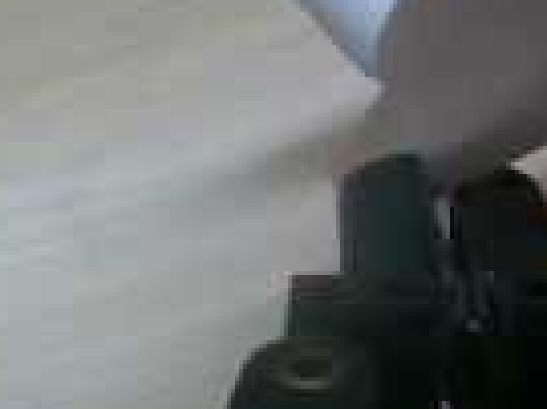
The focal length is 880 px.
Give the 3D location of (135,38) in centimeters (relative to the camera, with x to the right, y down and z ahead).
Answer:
(-5.1, -6.3, 33.6)

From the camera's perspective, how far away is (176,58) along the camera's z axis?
1.100 ft

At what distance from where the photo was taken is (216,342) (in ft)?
1.051

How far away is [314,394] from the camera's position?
0.071 metres

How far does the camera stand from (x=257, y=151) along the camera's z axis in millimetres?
332

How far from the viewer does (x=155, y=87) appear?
0.333m

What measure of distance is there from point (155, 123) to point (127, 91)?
16 millimetres

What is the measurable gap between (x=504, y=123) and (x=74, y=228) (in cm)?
25.1

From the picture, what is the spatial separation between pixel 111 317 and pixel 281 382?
0.837 ft

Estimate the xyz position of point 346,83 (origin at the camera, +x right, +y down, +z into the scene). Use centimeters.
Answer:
(2.9, -4.7, 33.7)

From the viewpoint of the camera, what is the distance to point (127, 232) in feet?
1.065

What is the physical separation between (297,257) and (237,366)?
45mm

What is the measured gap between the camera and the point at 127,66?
0.334m

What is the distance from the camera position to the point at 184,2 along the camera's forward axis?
0.339 metres

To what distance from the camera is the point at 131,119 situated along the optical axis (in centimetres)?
33.1

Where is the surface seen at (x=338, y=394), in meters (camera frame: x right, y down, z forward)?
(0.005, 0.015, 0.070)
